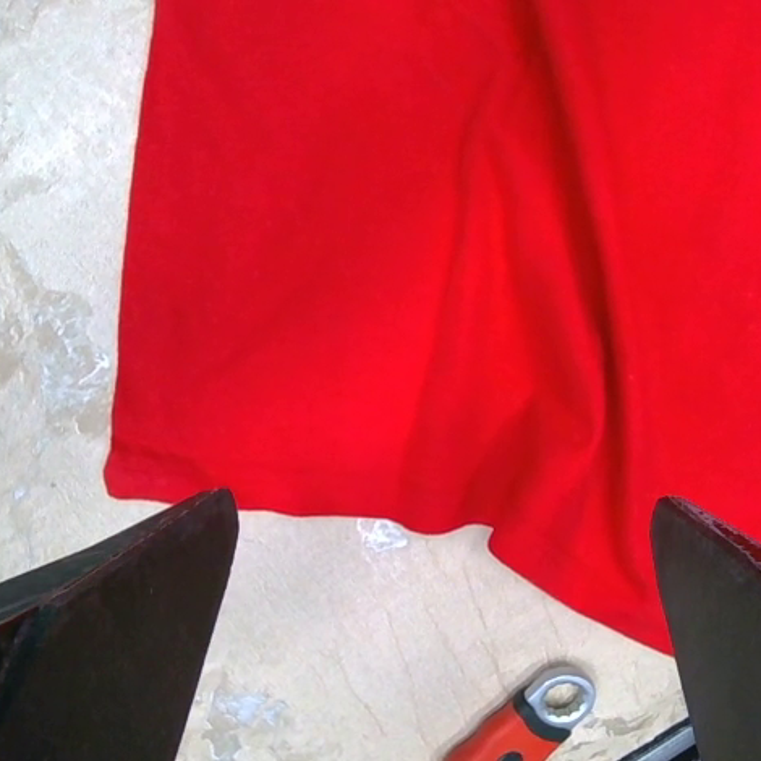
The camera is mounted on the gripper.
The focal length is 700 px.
Q: In the approach direction, what's the distance between the fingertips and the garment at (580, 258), in centimetres? Number only.
A: 14.0
Q: Should the jaws be shifted right to match up with the garment?
A: yes
